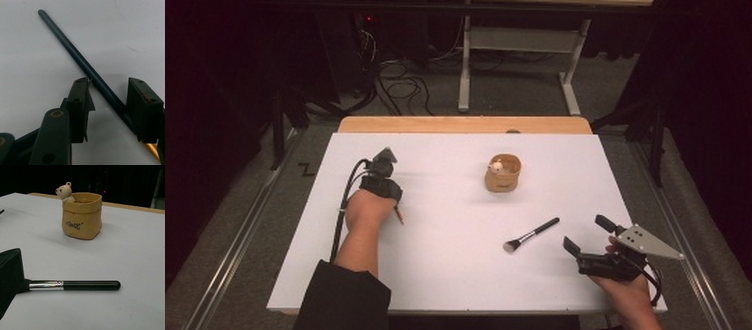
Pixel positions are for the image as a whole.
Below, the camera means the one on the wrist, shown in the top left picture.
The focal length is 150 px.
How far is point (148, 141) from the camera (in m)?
0.075
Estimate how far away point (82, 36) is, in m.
0.109
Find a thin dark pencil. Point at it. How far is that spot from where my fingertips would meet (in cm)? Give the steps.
Where the fingertips would meet: at (107, 92), depth ≈ 11.4 cm
Thin dark pencil: at (86, 67), depth ≈ 10.7 cm
Forward = object depth − fingertip depth = 10.7 − 11.4 = -0.7 cm
Right of the fingertips ≈ -1.5 cm
Down from the fingertips ≈ -1.8 cm
Straight-line distance = √(forward² + right² + down²) = √((-0.7)² + (-1.5)² + (-1.8)²) = 2.4 cm
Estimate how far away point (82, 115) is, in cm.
7.0
